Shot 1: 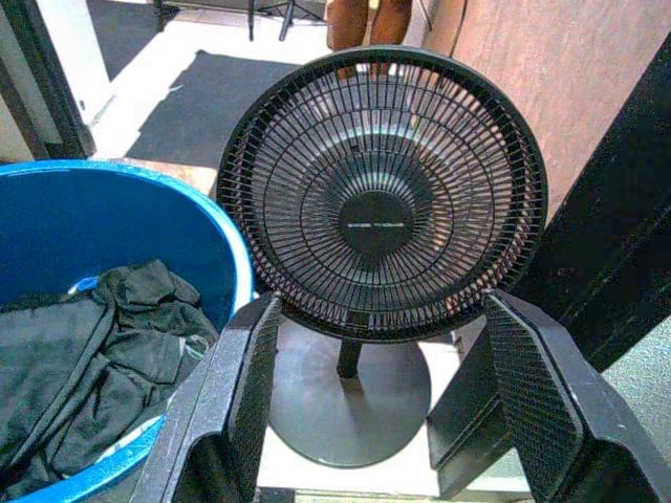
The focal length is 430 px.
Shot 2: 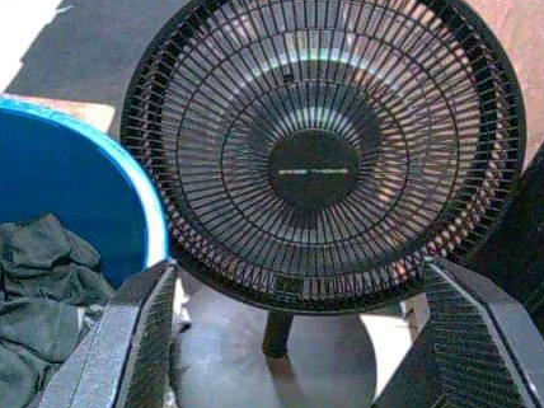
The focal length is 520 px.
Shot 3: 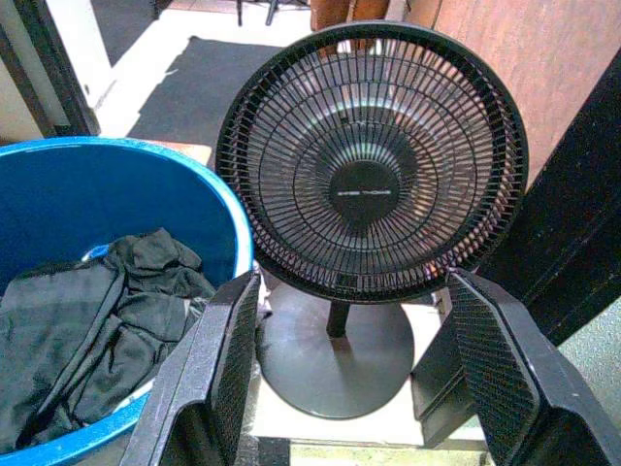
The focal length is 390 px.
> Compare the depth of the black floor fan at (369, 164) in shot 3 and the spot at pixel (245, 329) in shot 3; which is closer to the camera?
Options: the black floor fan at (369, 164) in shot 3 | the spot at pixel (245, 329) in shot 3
the spot at pixel (245, 329) in shot 3
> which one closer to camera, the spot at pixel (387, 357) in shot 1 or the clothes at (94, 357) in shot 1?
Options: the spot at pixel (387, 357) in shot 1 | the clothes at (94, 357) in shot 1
the clothes at (94, 357) in shot 1
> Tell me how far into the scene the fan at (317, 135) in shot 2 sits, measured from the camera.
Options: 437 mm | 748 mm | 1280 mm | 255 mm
437 mm
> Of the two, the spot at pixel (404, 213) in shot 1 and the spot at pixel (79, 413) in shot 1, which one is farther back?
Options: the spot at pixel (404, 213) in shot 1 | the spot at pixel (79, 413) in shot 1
the spot at pixel (404, 213) in shot 1
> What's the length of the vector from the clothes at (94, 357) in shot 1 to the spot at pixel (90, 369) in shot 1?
10 mm
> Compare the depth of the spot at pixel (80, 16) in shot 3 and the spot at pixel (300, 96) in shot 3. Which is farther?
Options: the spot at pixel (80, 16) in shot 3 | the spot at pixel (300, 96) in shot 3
the spot at pixel (80, 16) in shot 3
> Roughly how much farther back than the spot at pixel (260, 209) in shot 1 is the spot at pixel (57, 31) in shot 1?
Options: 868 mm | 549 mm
549 mm
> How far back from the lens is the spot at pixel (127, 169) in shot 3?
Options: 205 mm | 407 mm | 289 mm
407 mm
